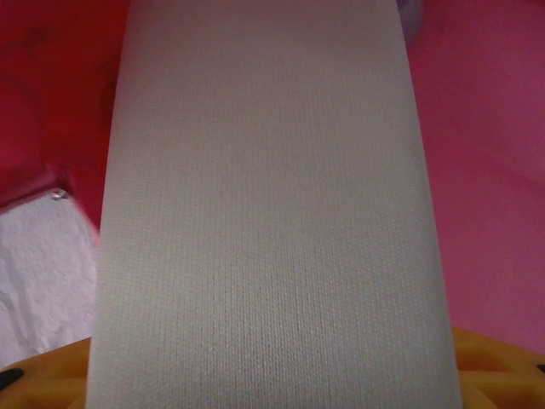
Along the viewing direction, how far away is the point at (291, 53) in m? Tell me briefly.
The camera is 0.081 m from the point at (291, 53).
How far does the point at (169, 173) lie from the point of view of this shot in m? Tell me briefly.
The point at (169, 173) sits about 0.069 m away.
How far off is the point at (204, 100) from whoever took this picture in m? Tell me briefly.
The point at (204, 100) sits about 0.075 m away.
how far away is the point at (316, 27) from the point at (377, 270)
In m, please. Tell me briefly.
That's roughly 0.062 m.
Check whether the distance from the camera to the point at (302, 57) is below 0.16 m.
Yes
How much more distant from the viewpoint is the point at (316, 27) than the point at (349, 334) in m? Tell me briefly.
Something like 0.024 m.
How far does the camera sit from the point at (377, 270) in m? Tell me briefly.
Roughly 0.065 m from the viewpoint.
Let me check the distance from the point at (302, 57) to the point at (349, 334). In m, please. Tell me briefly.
Straight line: 0.064 m.
